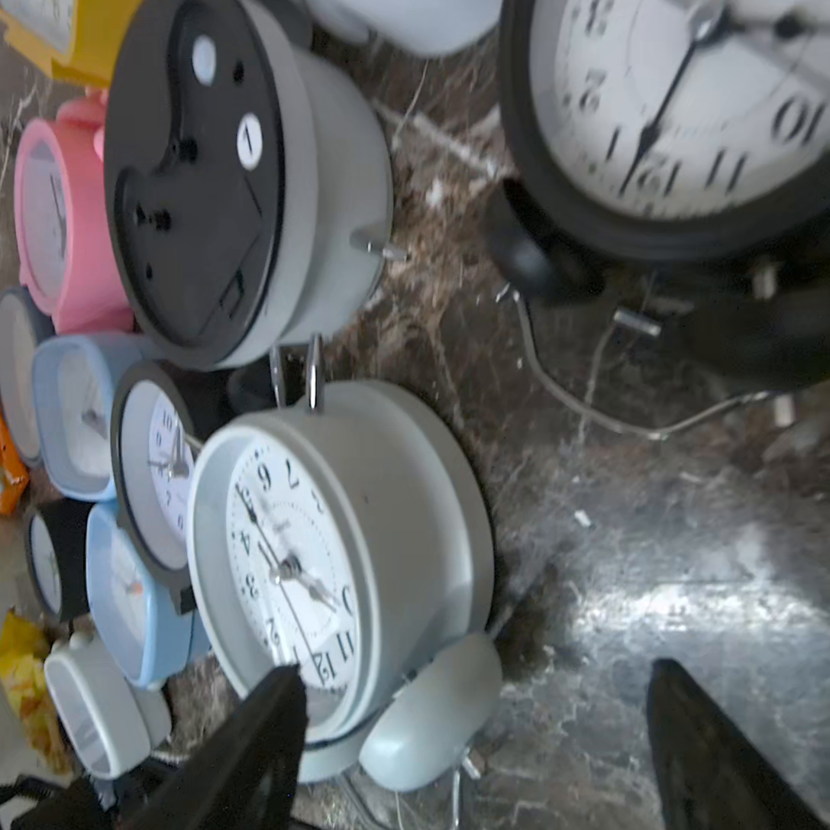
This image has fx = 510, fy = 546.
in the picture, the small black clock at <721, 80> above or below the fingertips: above
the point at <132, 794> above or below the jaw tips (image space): below
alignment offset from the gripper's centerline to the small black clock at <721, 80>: 3.9 centimetres to the right, then 9.4 centimetres up
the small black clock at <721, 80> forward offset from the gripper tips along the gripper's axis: 3.3 centimetres
